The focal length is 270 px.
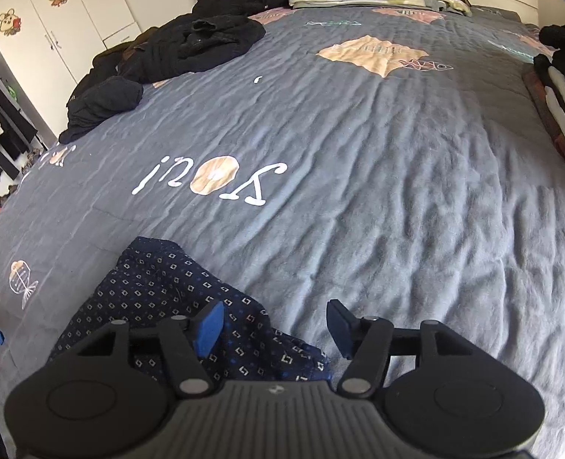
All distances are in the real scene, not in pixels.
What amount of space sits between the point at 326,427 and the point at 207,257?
0.715ft

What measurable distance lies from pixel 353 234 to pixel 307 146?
0.431 ft

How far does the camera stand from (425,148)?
0.26m

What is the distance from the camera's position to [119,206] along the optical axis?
324 mm

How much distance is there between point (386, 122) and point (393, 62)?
0.22 meters

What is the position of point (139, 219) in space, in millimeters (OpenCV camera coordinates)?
(-170, -13, 298)

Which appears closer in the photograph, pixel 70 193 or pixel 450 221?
pixel 450 221

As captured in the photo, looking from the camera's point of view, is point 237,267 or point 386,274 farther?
point 237,267

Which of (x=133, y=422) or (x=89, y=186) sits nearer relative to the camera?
(x=133, y=422)

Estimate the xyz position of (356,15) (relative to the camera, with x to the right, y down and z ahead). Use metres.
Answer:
(0.244, -0.698, 0.672)

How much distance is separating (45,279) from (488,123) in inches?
25.29

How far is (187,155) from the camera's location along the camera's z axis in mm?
350

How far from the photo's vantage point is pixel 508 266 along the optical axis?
0.546 feet

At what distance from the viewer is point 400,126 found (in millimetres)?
291

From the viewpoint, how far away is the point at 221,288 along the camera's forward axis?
7.12 inches

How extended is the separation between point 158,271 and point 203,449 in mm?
190

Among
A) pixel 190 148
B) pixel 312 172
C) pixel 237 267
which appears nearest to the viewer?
pixel 237 267

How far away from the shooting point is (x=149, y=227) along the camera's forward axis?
28.6 cm

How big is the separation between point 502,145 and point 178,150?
425 millimetres

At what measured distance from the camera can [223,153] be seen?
33.3 centimetres

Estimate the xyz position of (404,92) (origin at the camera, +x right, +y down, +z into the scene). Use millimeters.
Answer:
(177, -199, 336)

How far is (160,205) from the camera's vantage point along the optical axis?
0.30 metres

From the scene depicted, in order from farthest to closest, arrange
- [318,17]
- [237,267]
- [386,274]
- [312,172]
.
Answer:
[318,17], [312,172], [237,267], [386,274]
